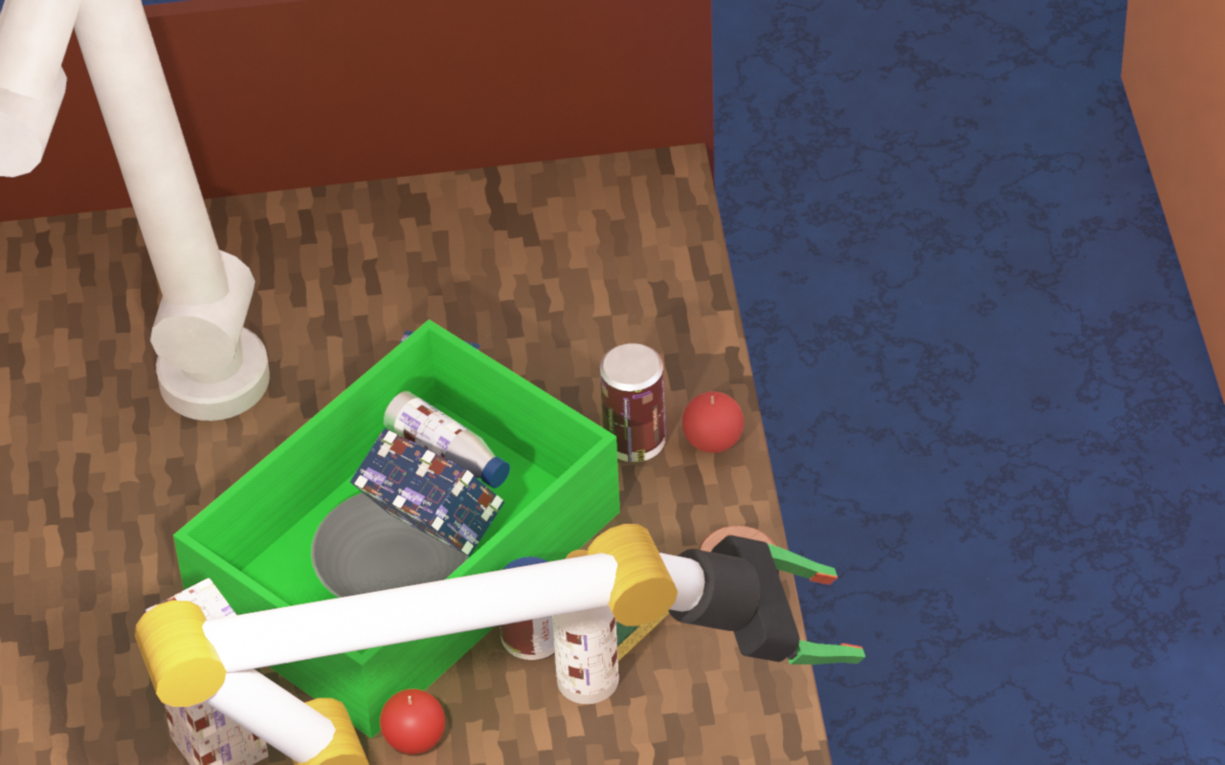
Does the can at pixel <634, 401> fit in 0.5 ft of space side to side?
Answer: Yes.
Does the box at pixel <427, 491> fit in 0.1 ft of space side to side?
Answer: No.
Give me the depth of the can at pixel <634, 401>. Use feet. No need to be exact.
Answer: 13
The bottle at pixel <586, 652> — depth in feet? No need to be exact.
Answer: 12
